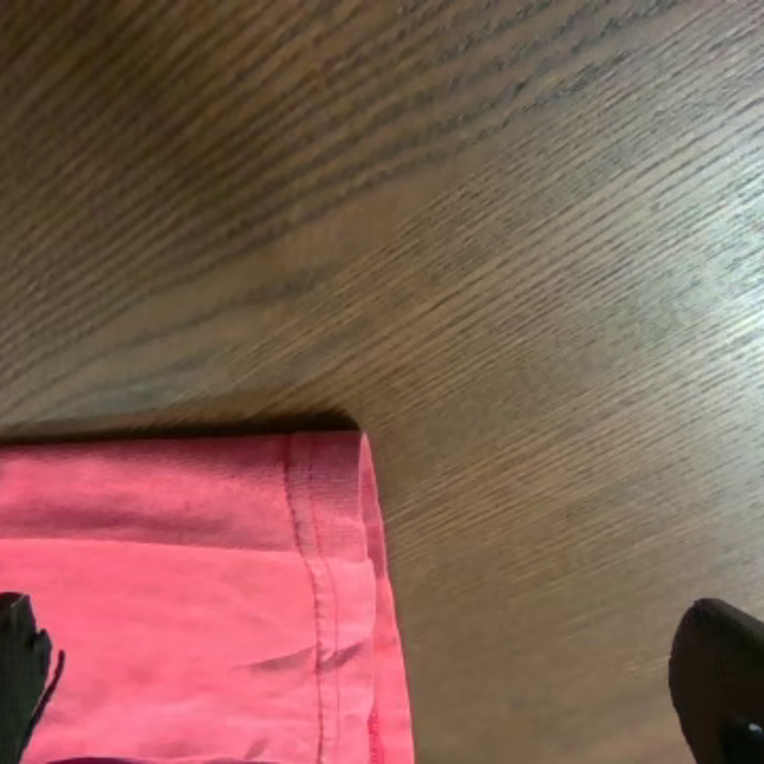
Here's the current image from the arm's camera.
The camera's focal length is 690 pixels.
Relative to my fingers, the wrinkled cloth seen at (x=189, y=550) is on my left.
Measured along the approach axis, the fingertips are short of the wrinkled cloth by 3.6 inches.
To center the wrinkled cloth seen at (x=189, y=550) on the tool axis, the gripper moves 1.9 inches to the left and 2.3 inches down.
